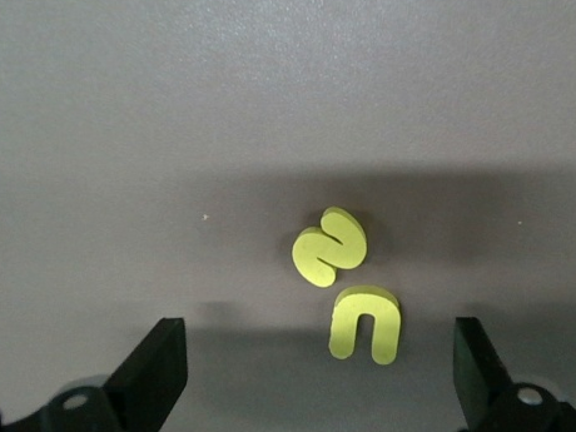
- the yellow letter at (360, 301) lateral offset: right 1.3 cm
